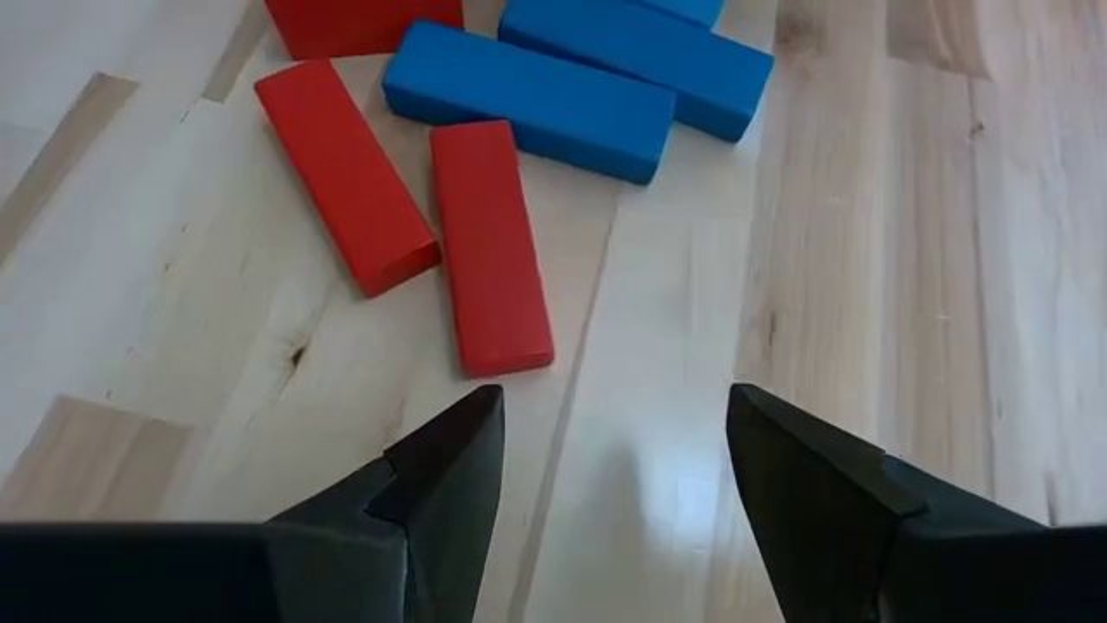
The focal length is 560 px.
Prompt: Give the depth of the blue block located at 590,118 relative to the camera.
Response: around 17 centimetres

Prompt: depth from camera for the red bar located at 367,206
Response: around 16 centimetres

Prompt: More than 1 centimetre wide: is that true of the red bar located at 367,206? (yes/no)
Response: yes

